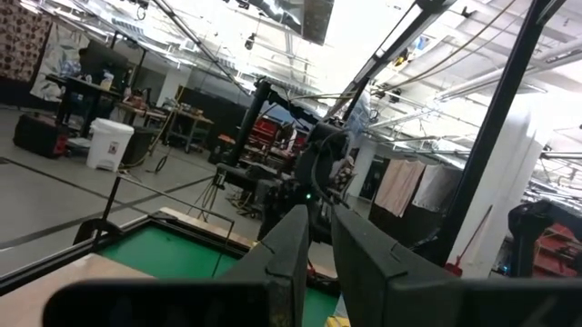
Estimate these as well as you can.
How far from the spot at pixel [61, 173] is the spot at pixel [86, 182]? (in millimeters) I'd say 273 mm.
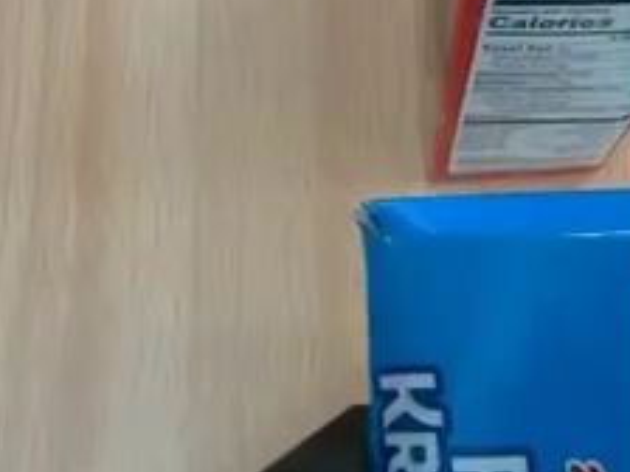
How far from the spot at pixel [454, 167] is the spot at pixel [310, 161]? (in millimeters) I'd say 37 mm.
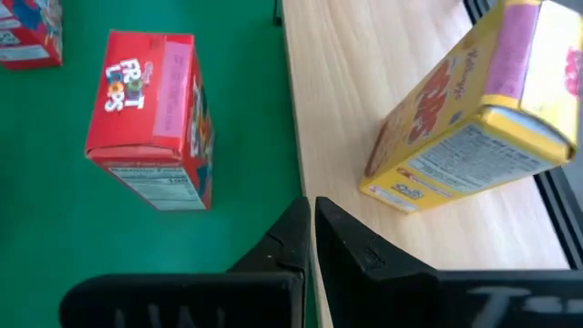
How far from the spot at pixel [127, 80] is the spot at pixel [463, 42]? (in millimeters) I'd say 177 mm.
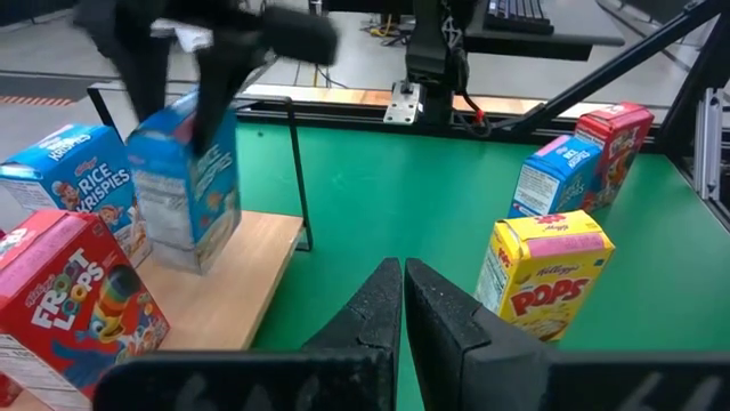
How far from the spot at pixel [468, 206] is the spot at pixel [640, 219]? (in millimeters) I'd say 209 mm.
